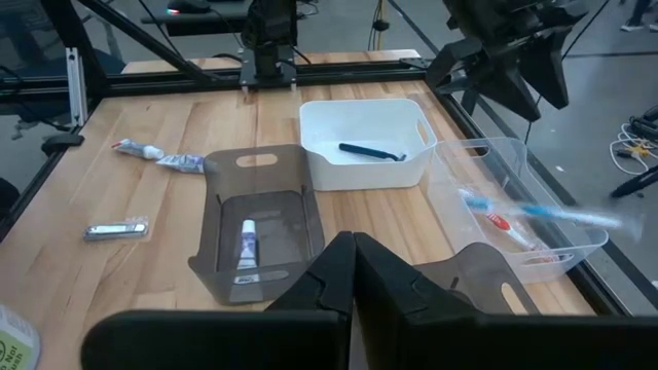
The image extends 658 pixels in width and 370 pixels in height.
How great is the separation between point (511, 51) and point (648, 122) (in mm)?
2584

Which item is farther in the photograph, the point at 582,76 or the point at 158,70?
the point at 582,76

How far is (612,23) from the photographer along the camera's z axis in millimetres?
3783

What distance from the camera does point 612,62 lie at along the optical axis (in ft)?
10.056

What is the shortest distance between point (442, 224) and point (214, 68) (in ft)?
2.121

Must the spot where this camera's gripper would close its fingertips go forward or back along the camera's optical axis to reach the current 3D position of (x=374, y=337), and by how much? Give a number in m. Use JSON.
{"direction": "back", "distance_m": 0.033}

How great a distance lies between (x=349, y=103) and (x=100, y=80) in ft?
1.769

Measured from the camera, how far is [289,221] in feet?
1.550

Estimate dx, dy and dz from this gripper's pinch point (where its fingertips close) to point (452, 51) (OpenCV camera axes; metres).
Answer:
(0.109, -0.145, 0.201)

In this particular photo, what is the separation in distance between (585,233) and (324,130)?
39.5cm

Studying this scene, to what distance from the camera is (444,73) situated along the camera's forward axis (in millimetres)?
319

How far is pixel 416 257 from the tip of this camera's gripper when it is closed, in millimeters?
350

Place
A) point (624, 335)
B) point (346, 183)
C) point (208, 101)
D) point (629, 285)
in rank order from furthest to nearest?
point (629, 285), point (208, 101), point (346, 183), point (624, 335)

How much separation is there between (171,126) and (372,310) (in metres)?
0.660

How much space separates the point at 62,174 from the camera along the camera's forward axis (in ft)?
1.773

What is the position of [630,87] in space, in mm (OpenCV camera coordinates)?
(2504, -808, 2701)

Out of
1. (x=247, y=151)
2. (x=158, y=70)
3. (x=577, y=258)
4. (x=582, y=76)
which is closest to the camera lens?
(x=577, y=258)

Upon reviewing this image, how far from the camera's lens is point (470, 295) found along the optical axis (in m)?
0.371

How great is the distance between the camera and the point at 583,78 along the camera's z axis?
2820 millimetres

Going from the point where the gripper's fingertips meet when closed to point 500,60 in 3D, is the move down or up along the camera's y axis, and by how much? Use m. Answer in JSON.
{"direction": "up", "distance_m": 0.143}

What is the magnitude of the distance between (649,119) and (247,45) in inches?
104.11

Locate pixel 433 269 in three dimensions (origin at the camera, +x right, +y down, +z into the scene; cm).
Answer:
(11.9, 9.3, 36.8)

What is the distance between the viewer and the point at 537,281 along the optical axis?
40.0cm

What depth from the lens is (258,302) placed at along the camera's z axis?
1.248 feet

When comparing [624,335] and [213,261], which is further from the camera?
[213,261]

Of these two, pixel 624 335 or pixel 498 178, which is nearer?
pixel 624 335

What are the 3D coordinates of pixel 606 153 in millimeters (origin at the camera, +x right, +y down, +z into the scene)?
(1755, -204, 2058)
